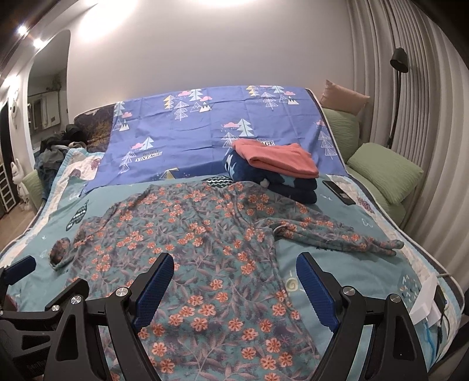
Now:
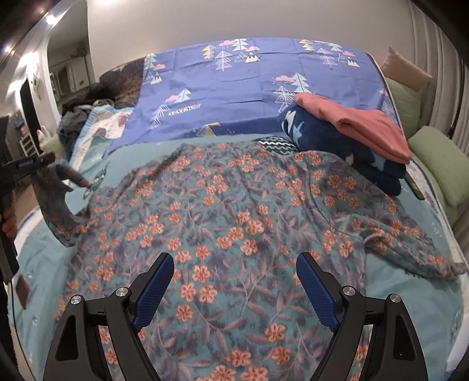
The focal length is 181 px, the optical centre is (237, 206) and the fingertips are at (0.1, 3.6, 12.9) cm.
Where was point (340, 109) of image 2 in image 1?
[256, 149]
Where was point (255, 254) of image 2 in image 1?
[202, 245]
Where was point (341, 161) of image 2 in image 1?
[257, 185]
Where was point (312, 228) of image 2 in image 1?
[237, 228]
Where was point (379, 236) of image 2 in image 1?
[284, 226]
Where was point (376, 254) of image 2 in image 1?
[286, 239]
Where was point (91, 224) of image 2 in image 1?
[88, 238]
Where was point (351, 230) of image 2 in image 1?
[264, 226]
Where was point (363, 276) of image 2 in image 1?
[272, 249]
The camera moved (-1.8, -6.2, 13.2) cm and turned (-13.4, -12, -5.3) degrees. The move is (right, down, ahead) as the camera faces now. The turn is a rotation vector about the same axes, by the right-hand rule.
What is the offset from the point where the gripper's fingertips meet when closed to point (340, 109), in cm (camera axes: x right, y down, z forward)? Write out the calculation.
In image 1: (256, 149)
Lens distortion: too large to triangulate
Depth by eye ≈ 20.1 cm
Right of the camera ≈ 14.9 cm
Down from the camera ≈ -14.0 cm
Offset = (right, down, depth) - fingertips = (14.9, -14.0, 20.1) - (0.1, 3.6, 12.9) = (14.8, -17.6, 7.2) cm
If I closed now, would that point be between the fingertips? no
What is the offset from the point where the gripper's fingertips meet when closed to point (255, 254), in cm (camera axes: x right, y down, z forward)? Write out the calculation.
In image 1: (202, 245)
Lens distortion: small
Corrected for the turn = (202, 245) rotated by (13.4, 12, 5.3) degrees = (239, 200)
Disparity in y = 200 - 254 = -54 px
Pixels from centre = 200 - 206 = -6 px
Depth = (focal length * move down - pixels from centre * move ahead) / disparity = (181 * (-6.2) - (-6) * 13.2) / (-54) = (-1122.2 - (-79.2)) / (-54) = -1043 / (-54) = 19.3 cm
Right of the camera ≈ 2.1 cm
Down from the camera ≈ 5.3 cm
Offset = (right, down, depth) - fingertips = (2.1, 5.3, 19.3) - (0.1, 3.6, 12.9) = (2.0, 1.7, 6.4) cm
If I closed now, would that point be between the fingertips? no
